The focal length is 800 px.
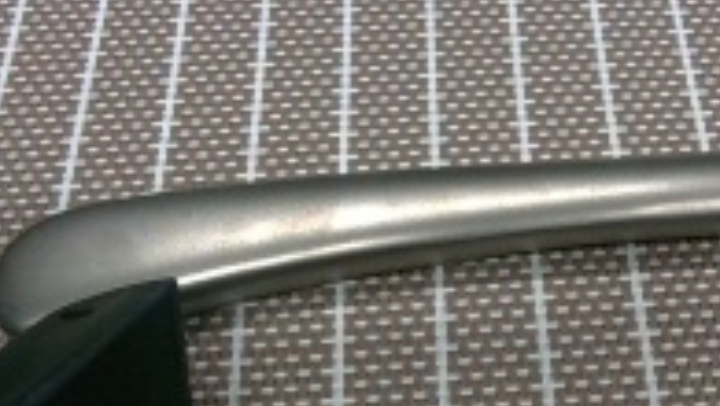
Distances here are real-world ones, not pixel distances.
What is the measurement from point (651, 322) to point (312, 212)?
0.045 meters

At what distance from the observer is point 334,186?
107 mm

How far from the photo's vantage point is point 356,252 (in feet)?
0.336

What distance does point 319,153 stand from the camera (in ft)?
0.383

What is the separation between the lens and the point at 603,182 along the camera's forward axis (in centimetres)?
10.1

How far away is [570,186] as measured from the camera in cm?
10.2

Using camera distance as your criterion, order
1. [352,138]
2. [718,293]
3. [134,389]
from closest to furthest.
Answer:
[134,389], [718,293], [352,138]

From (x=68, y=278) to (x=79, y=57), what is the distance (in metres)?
0.042

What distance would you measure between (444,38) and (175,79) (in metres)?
0.040

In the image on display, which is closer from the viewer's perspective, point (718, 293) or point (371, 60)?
point (718, 293)

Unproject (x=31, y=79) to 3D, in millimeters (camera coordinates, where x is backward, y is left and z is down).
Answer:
(-131, 48, -18)

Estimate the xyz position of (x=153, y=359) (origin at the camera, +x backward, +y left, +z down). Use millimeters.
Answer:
(-79, 19, 15)

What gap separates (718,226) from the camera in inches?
3.87

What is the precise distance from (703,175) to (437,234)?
0.117ft

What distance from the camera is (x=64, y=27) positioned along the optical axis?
136mm

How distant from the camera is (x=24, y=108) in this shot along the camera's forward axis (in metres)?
0.129

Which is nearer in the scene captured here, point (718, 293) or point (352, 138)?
point (718, 293)

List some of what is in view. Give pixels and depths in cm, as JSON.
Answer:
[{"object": "knife", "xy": [614, 204], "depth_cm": 10.0}]
